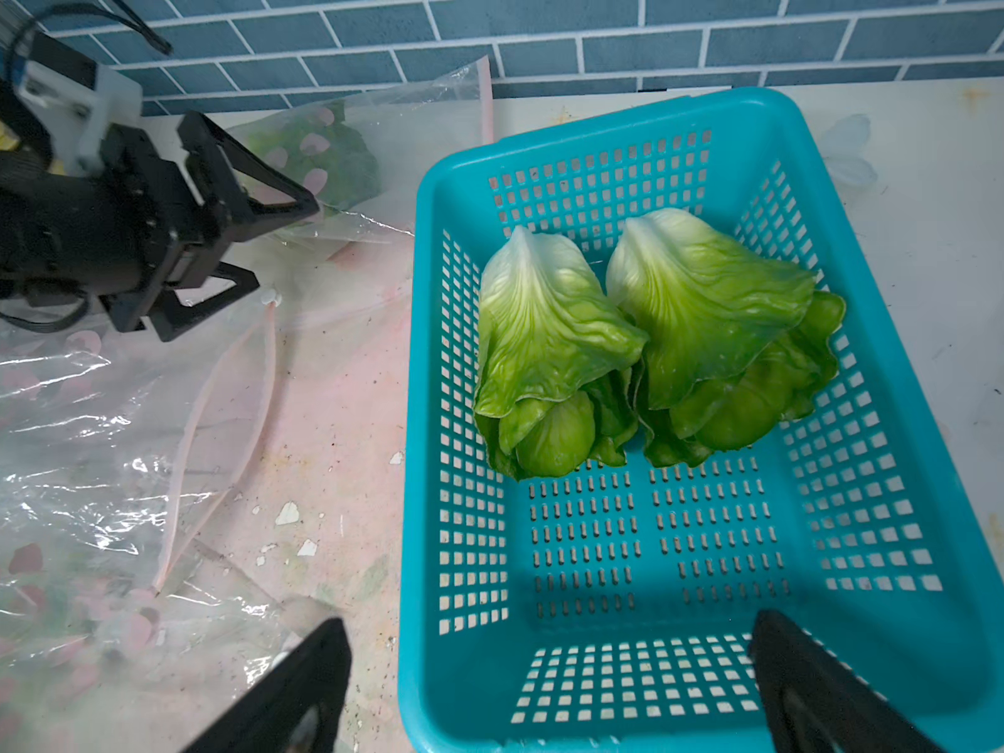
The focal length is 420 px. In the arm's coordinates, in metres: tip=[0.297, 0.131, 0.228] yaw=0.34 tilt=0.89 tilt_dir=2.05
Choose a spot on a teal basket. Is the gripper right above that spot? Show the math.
Teal basket: pixel (871, 496)
Going straight down, the gripper lands at: (598, 605)
Error right in the picture: about 0.150 m
Error up in the picture: about 0.052 m
Picture right, in the arm's axes = (cos(yaw), sin(yaw)) = (cos(0.34), sin(0.34)) = (0.943, 0.333)
Picture up, in the arm's axes = (-sin(yaw), cos(yaw)) = (-0.333, 0.943)
Move = error right * picture right + error up * picture up = 0.150 * (0.943, 0.333) + 0.052 * (-0.333, 0.943) = (0.124, 0.099) m
Target = tip + move = (0.297, 0.131) + (0.124, 0.099) = (0.421, 0.230) m
Distance to move = sqrt(0.124^2 + 0.099^2) = 0.159 m
Lined up (within 0.02 m)? 0.159 >= 0.02, so no
